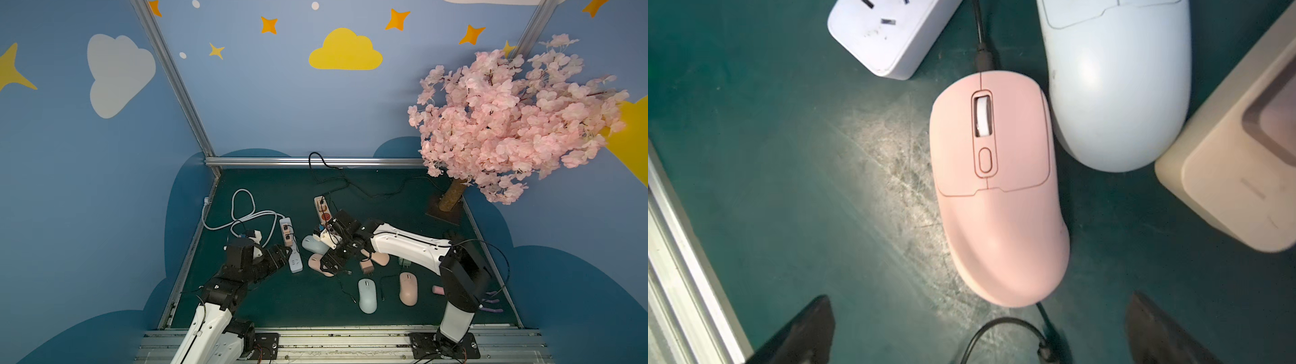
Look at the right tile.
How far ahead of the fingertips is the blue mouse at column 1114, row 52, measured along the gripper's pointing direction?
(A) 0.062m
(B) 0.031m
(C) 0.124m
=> (A) 0.062m
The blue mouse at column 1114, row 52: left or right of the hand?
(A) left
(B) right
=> (B) right
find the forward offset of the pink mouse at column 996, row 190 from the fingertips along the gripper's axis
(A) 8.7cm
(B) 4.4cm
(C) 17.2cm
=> (B) 4.4cm
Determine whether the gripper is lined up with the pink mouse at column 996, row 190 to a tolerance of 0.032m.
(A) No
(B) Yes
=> (B) Yes
